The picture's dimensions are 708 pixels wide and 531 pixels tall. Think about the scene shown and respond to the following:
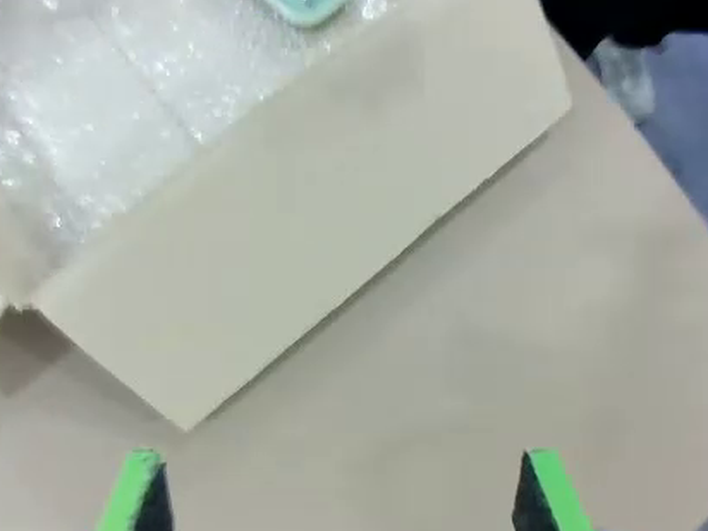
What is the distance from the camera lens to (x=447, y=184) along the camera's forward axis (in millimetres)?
381

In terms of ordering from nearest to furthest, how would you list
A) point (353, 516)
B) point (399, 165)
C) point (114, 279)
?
point (114, 279)
point (399, 165)
point (353, 516)

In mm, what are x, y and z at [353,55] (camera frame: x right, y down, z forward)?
(-1, -113, 322)

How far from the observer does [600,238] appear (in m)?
0.429

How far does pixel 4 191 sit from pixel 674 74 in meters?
1.571

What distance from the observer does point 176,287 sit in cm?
32.6

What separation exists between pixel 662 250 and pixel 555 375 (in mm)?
131

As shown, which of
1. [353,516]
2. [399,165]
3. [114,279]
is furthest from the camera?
[353,516]

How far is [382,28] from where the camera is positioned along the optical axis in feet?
1.058

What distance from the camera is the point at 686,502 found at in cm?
42.1

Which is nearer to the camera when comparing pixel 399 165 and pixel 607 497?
pixel 399 165

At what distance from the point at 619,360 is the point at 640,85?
117.2 cm

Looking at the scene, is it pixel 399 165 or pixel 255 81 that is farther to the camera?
pixel 255 81

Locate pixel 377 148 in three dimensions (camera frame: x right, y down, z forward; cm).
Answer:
(1.3, -6.6, 34.8)

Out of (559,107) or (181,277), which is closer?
(181,277)

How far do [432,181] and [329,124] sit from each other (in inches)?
3.11

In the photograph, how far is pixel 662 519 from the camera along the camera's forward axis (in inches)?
16.45

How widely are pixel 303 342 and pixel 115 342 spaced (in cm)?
12.6

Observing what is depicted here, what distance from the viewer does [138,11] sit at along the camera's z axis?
0.397 meters

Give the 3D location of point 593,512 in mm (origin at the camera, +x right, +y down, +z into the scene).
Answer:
(178, 183, 413)

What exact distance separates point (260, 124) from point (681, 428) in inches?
14.89

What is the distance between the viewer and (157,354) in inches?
13.22

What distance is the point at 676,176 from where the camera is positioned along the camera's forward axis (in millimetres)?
1411
